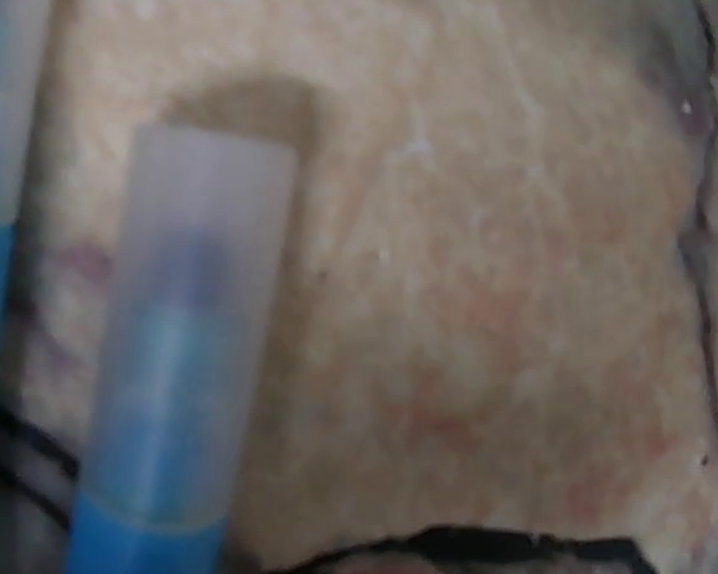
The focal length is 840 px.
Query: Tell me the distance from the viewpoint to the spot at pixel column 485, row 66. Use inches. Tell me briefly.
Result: I'd say 3 in.
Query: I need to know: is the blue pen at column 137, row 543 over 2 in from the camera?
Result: Yes
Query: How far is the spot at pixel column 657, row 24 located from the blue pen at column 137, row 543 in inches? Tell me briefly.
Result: Around 3 in, point to point.
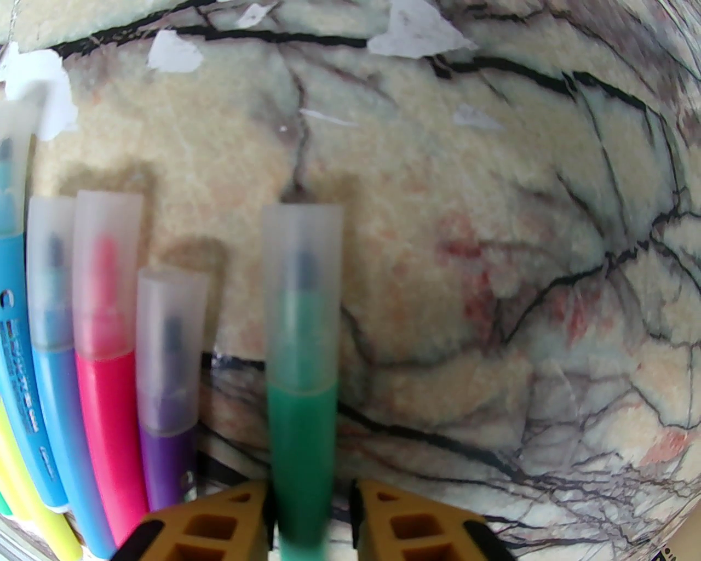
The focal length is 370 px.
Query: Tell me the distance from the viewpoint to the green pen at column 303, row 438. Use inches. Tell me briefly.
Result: I'd say 3 in.
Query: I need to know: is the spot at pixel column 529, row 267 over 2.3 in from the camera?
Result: Yes
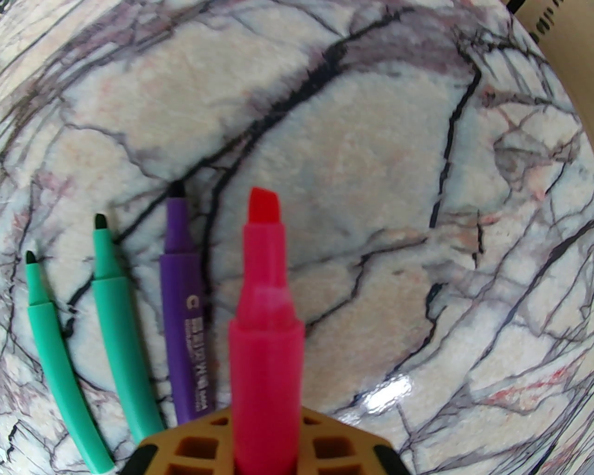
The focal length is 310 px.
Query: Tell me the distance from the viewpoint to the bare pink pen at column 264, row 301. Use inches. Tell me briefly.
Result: I'd say 2 in.
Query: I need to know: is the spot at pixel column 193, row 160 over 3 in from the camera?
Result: Yes
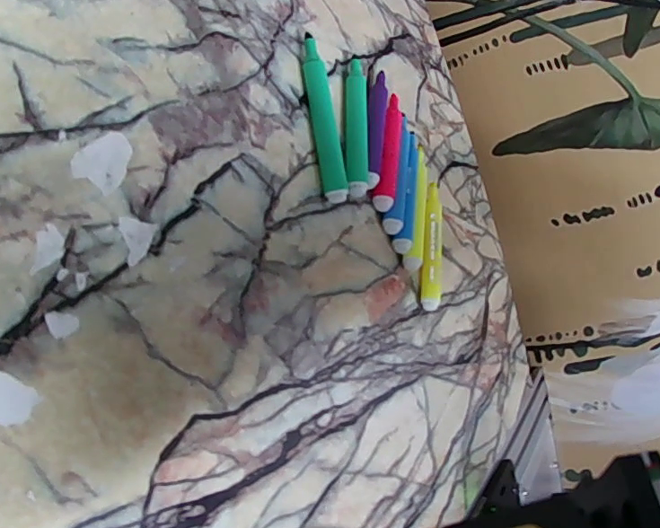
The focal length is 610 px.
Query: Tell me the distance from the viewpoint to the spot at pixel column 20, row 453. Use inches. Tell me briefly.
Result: I'd say 7 in.
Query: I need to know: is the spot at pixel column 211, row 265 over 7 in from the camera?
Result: Yes
